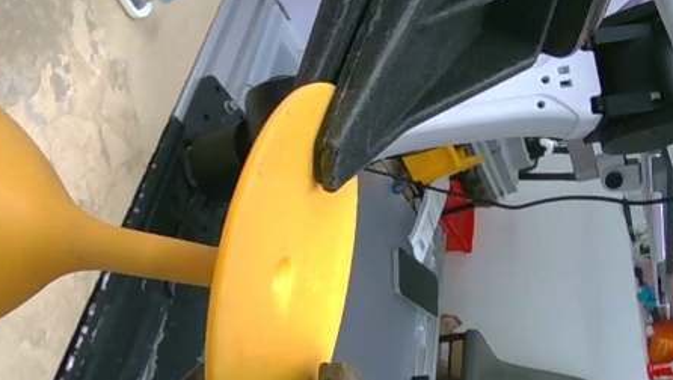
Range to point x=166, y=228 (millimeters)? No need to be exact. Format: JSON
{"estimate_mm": 517}

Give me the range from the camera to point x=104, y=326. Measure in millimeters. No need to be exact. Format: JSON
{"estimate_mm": 452}

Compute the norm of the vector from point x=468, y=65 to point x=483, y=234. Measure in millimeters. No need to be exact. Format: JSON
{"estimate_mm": 3169}

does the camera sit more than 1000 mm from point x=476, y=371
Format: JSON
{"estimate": true}

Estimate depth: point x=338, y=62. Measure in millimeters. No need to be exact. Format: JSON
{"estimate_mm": 130}

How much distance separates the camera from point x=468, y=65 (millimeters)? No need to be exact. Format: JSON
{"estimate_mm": 166}

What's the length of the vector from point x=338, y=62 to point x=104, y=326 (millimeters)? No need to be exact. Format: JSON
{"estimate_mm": 383}

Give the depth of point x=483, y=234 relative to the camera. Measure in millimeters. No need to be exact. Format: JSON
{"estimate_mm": 3247}

